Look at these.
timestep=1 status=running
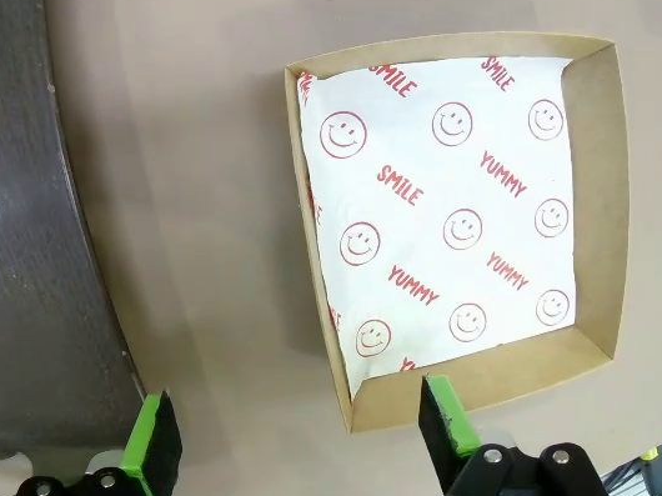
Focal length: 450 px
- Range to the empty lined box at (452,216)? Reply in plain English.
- 18.8 centimetres.
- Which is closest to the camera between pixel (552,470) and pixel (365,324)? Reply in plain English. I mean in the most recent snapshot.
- That would be pixel (552,470).
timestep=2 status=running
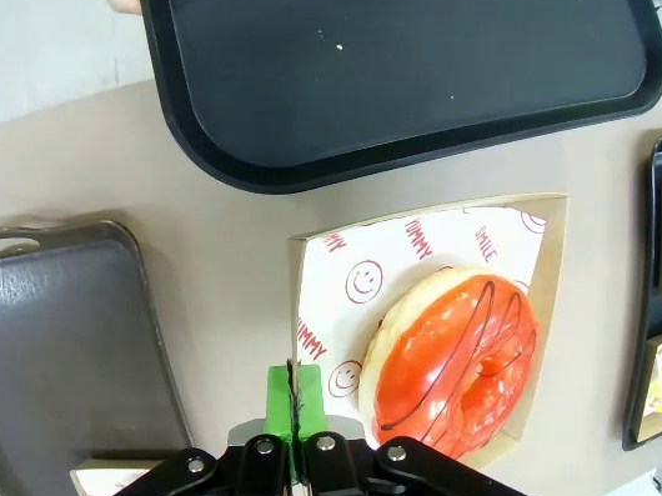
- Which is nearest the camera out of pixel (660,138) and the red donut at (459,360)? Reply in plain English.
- The red donut at (459,360) is nearer the lens.
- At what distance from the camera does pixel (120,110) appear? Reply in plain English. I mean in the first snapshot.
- Roughly 16.0 centimetres from the viewpoint.
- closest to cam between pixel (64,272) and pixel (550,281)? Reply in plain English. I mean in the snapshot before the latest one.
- Pixel (64,272) is closer to the camera.
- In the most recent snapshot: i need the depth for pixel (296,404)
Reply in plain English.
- Maybe 13.1 centimetres.
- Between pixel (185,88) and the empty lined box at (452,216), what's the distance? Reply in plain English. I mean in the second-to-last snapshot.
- About 12.1 centimetres, straight-line.
